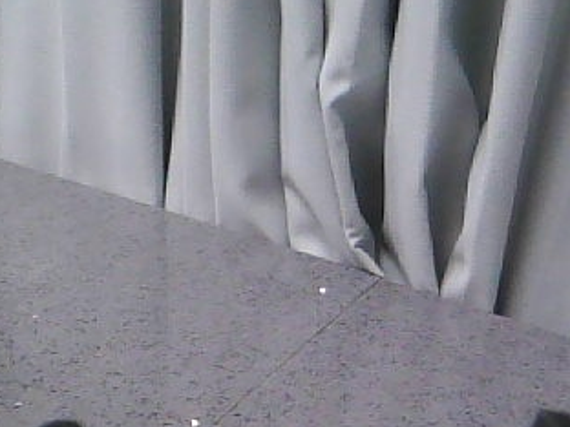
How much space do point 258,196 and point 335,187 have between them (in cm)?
7.6

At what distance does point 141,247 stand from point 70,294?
3.43 inches

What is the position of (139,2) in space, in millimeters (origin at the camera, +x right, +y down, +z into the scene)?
(-111, -162, 698)

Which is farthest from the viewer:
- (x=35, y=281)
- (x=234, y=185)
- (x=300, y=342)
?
(x=234, y=185)

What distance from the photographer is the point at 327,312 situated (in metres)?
0.59

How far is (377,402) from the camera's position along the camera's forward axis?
501mm

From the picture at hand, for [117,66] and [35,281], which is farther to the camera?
[117,66]

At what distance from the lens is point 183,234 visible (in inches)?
27.28

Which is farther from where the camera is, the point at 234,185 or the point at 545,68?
the point at 234,185

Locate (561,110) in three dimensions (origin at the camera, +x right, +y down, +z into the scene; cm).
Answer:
(17.9, -6.7, 57.5)

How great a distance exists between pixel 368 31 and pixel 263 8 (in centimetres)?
9.5

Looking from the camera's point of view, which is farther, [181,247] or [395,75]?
[181,247]

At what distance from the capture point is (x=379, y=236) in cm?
65.5

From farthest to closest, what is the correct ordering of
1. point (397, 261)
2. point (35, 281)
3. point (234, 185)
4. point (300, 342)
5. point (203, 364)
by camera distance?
point (234, 185) > point (397, 261) > point (35, 281) > point (300, 342) > point (203, 364)

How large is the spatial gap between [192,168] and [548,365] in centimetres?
31.5

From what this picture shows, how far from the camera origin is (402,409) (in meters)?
0.50

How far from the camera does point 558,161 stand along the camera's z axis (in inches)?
23.15

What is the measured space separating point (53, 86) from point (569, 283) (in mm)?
456

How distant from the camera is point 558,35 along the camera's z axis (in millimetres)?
554

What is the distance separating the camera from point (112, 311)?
1.886 ft

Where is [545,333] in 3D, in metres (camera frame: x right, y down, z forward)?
(0.174, 0.080, 0.592)

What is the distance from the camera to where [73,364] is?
0.52 metres

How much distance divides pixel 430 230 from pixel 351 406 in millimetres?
167
